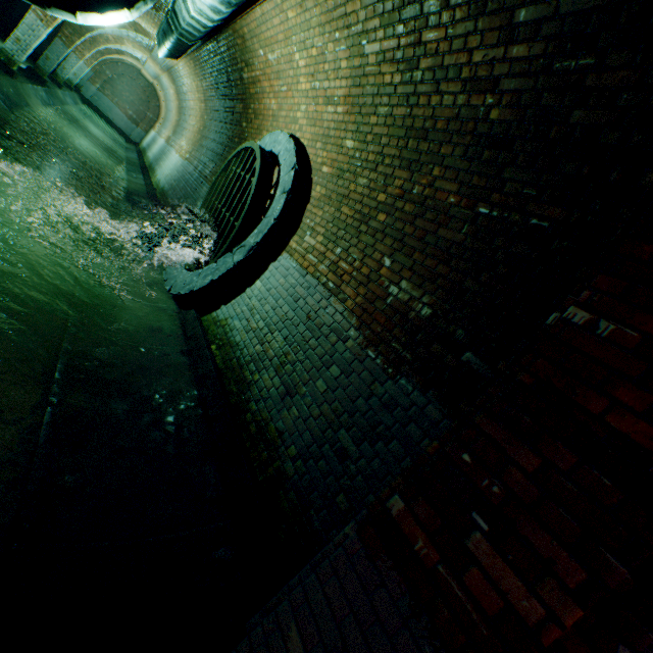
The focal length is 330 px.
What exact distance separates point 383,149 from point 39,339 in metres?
4.10

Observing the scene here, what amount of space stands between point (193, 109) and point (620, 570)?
56.2 ft

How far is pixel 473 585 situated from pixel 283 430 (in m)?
2.05

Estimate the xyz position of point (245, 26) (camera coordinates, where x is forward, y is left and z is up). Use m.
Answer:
(5.95, 1.48, 5.48)

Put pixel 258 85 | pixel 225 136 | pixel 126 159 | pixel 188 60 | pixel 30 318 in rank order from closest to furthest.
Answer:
pixel 30 318 → pixel 258 85 → pixel 225 136 → pixel 188 60 → pixel 126 159

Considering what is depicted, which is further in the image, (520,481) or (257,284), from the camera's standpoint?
(257,284)

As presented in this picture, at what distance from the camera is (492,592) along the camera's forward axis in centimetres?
118

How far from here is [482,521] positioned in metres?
1.30

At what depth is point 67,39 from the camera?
1302 cm

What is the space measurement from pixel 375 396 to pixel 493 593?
1529mm

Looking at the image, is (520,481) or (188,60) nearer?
(520,481)

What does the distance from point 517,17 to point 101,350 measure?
468 cm

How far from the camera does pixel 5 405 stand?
2.49m

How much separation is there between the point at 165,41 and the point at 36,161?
391 cm

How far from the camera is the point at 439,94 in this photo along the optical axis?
292cm

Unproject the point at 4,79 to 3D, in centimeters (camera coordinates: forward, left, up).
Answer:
(890, 877, 674)

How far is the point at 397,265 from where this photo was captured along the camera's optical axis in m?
3.13

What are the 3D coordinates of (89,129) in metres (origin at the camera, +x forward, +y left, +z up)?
(17.34, 12.60, 10.49)

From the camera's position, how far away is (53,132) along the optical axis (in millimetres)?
10656

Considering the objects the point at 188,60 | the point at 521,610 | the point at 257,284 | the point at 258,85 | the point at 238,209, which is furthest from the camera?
the point at 188,60

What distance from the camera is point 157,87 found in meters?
23.2

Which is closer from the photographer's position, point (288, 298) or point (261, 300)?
point (288, 298)

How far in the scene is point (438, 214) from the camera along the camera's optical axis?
295 centimetres
